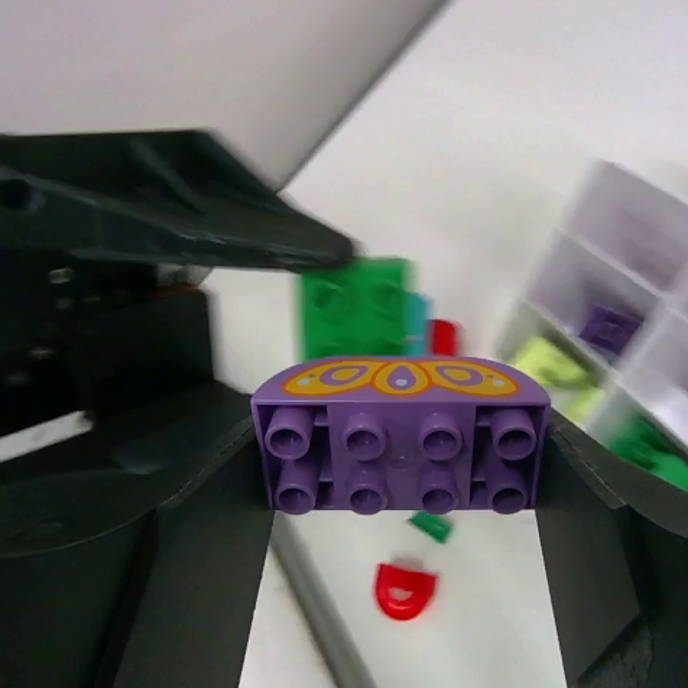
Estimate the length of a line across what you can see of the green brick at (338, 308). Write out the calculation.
Physical size ≈ 3.1 cm
Endpoints: (301, 310), (406, 307)
Apparent size = √((406 - 301)² + (310 - 307)²) = 105 px
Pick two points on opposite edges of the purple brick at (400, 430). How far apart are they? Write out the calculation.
Physical size ≈ 3.5 cm
Endpoints: (400, 357), (400, 509)
Apparent size = 509 - 357 = 152 px
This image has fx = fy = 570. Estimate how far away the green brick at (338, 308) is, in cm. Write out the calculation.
Distance from the camera = focal length · physical size / apparent size = 570 · 3.1 / 105 = 16.8 cm
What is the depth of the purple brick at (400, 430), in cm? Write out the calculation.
Distance from the camera = focal length · physical size / apparent size = 570 · 3.5 / 152 = 13.1 cm
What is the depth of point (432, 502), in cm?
12.8
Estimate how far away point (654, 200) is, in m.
0.353
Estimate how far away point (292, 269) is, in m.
0.156
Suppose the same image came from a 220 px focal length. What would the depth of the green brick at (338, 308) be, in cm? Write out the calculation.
Distance from the camera = focal length · physical size / apparent size = 220 · 3.1 / 105 = 6.5 cm
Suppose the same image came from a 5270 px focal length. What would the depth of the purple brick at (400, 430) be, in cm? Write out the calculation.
Distance from the camera = focal length · physical size / apparent size = 5270 · 3.5 / 152 = 121.3 cm
